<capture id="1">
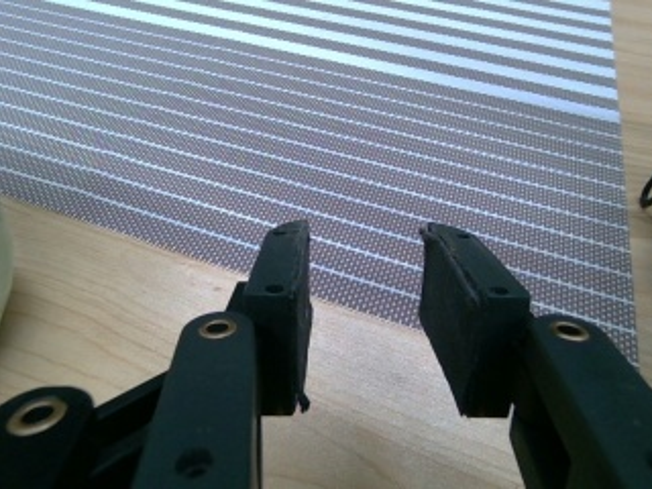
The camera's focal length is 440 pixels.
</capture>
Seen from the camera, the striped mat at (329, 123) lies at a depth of 22 centimetres.
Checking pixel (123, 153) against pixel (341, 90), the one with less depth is pixel (123, 153).
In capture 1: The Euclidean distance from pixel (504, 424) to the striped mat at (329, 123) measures 15 centimetres.
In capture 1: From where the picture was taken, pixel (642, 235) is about 18 centimetres away.
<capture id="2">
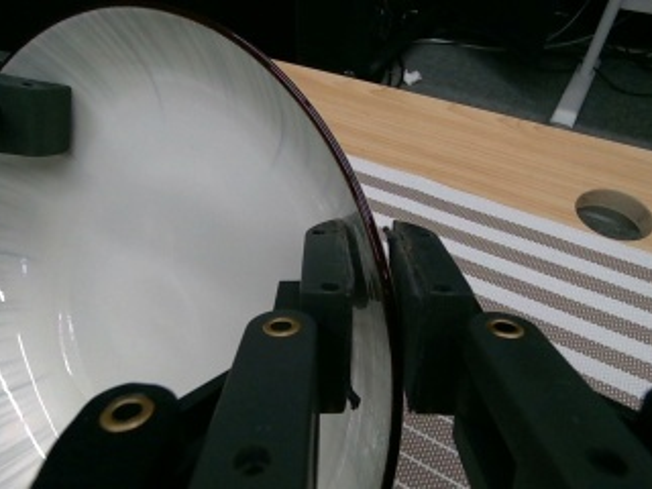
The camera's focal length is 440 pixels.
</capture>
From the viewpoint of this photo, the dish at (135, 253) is 16 centimetres away.
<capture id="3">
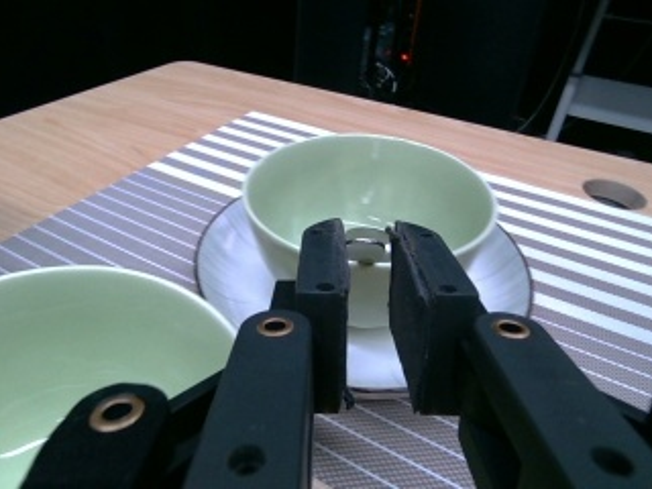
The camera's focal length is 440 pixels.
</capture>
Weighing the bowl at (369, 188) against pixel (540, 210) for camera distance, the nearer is the bowl at (369, 188).
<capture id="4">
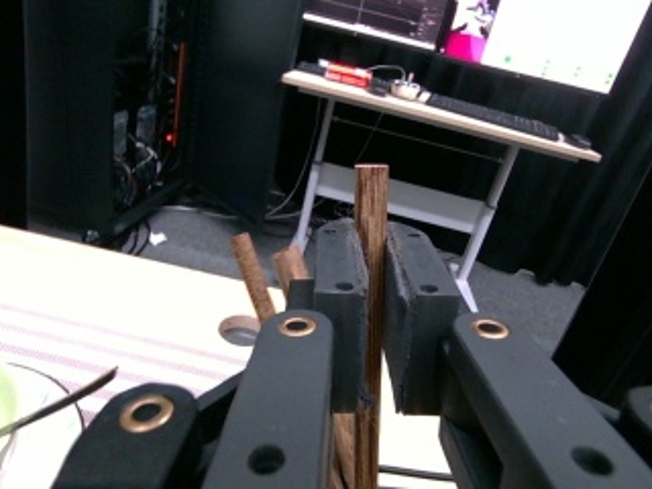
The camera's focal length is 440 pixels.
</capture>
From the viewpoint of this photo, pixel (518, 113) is 181 centimetres away.
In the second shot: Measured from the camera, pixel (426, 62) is 168 centimetres away.
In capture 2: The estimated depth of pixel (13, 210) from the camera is 16 centimetres.
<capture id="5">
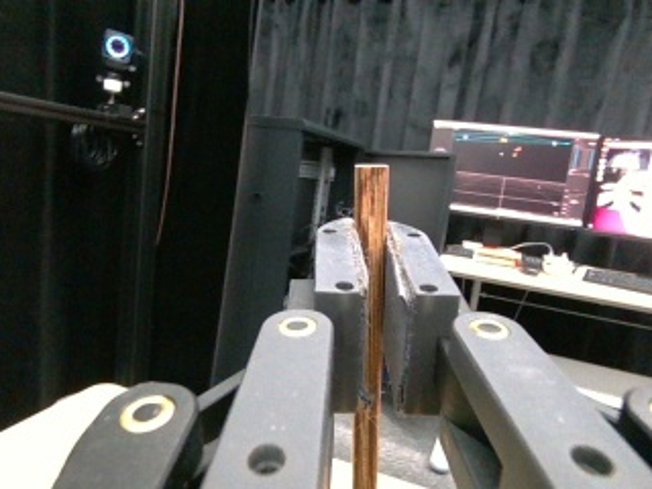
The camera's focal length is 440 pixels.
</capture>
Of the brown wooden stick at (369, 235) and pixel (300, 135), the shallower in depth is the brown wooden stick at (369, 235).
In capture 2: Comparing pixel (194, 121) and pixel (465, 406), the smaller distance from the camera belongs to pixel (465, 406).
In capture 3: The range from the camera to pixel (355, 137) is 26 centimetres.
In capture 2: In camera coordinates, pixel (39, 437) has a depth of 16 centimetres.
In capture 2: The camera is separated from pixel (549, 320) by 25 centimetres.
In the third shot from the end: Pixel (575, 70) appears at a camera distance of 151 centimetres.
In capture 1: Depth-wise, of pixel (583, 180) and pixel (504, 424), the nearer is pixel (504, 424).
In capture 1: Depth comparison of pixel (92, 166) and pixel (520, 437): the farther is pixel (92, 166).
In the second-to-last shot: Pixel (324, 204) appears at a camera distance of 218 centimetres.
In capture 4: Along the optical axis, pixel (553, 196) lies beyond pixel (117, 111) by 41 centimetres.
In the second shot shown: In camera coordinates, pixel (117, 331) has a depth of 16 centimetres.
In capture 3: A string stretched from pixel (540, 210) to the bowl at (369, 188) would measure 16 centimetres.
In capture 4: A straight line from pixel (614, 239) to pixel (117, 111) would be 161 centimetres long.
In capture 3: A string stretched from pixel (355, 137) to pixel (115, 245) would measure 17 centimetres.
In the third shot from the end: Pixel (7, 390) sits 14 centimetres from the camera.
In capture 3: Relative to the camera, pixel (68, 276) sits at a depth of 13 centimetres.
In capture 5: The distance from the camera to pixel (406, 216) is 175 centimetres.
